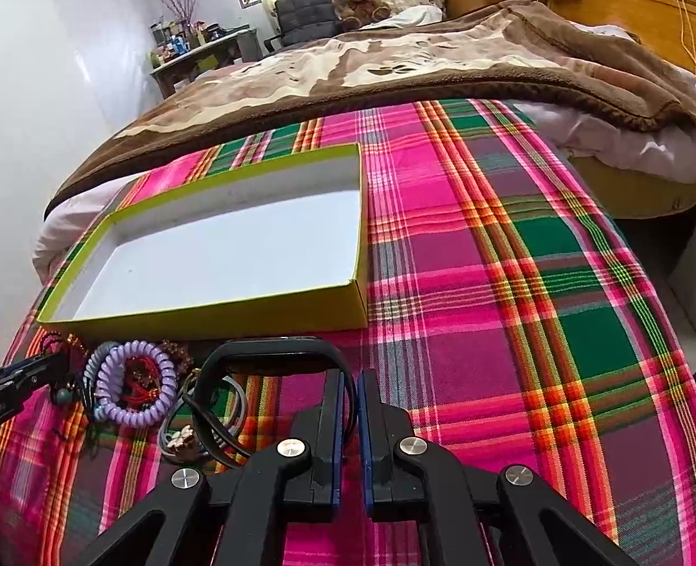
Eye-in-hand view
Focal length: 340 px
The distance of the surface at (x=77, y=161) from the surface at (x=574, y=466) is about 206 cm.
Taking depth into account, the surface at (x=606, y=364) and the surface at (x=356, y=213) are 18 cm apart.
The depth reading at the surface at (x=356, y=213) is 24 cm.
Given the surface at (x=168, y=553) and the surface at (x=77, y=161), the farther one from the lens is the surface at (x=77, y=161).
